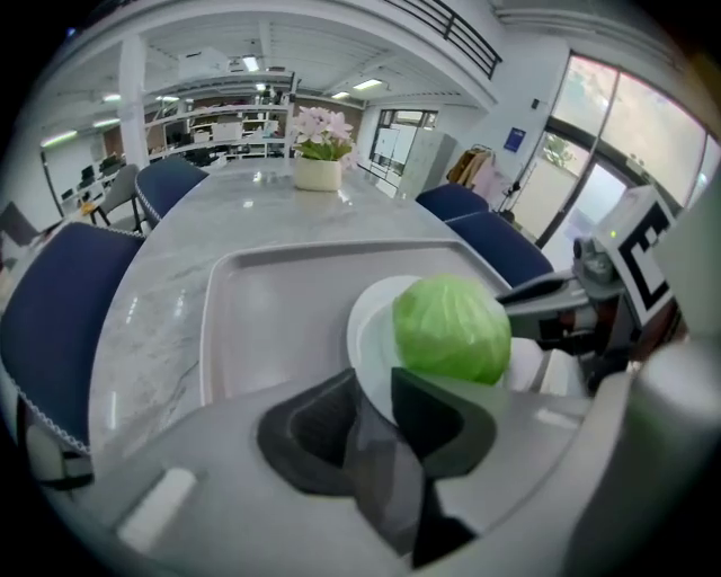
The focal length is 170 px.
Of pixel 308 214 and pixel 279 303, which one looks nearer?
pixel 279 303

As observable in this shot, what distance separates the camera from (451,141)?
278.5 centimetres

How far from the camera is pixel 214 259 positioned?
0.171 metres

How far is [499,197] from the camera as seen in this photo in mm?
2371

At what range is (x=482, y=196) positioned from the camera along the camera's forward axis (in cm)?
261.8

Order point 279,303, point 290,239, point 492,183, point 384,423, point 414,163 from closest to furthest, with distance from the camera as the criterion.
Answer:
point 384,423 → point 279,303 → point 290,239 → point 492,183 → point 414,163

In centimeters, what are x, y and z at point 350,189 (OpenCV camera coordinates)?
(-5.0, -28.5, 46.1)

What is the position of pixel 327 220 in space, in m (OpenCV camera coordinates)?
(-0.074, -0.121, 0.293)

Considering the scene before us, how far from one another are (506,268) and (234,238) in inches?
21.78

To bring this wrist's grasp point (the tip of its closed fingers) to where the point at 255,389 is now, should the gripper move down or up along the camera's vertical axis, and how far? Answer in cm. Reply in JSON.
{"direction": "down", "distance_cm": 2.0}

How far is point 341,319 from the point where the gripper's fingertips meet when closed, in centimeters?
6.0

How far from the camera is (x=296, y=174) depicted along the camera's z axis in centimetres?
35.6

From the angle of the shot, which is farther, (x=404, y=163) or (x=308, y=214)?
(x=404, y=163)

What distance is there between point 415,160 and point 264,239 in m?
4.614

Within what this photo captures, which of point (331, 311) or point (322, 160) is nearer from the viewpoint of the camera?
point (331, 311)

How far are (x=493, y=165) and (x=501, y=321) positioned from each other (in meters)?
3.679

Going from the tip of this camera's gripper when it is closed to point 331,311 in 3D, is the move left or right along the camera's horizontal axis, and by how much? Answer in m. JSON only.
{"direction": "left", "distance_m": 0.042}

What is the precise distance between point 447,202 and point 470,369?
932 mm

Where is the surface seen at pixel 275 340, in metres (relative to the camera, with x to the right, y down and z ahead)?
(-0.075, 0.045, 0.125)

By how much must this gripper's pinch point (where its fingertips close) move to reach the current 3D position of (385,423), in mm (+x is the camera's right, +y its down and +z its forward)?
(6, 53, 1)

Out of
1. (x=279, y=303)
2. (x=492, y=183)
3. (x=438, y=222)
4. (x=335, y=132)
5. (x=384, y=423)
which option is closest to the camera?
(x=384, y=423)

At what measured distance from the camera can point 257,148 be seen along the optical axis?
271.3 centimetres

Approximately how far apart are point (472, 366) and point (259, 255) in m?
0.218

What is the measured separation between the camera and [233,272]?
15.2 centimetres

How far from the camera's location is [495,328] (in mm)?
107

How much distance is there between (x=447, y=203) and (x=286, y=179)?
77.2cm

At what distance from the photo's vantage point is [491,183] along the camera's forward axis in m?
2.438
